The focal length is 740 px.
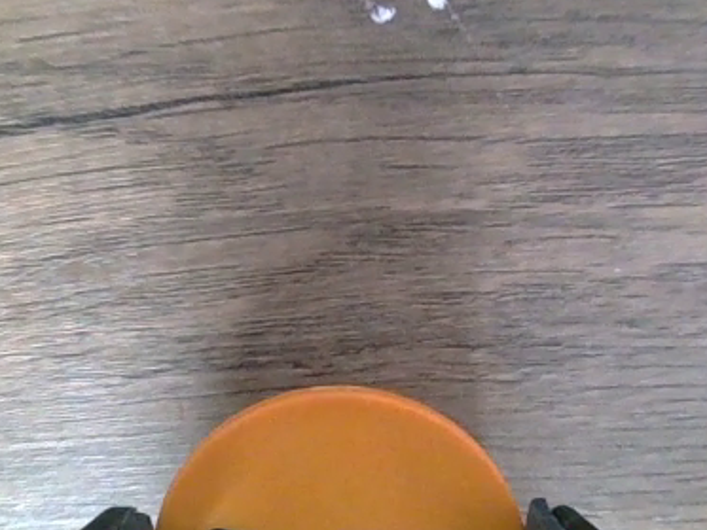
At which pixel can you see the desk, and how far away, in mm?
(292, 114), 109 mm

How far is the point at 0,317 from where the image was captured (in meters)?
0.111

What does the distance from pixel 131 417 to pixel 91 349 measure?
0.040 feet

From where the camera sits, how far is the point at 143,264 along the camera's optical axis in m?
0.111

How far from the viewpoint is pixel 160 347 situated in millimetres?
112

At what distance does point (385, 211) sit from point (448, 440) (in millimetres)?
36

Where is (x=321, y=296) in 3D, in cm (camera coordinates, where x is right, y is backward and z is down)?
(-0.5, -11.2, 0.5)

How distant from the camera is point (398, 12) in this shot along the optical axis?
108 mm

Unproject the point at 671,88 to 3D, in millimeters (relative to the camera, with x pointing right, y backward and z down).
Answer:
(46, -110, -26)

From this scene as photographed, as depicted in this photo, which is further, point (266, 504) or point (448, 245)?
point (448, 245)

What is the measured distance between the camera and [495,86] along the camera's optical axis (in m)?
0.109

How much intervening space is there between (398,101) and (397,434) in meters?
0.049

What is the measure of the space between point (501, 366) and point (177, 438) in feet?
0.168

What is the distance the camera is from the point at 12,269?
0.363 ft

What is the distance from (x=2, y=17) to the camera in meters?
0.107

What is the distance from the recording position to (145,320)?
0.366ft

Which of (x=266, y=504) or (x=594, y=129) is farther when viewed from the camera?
(x=594, y=129)
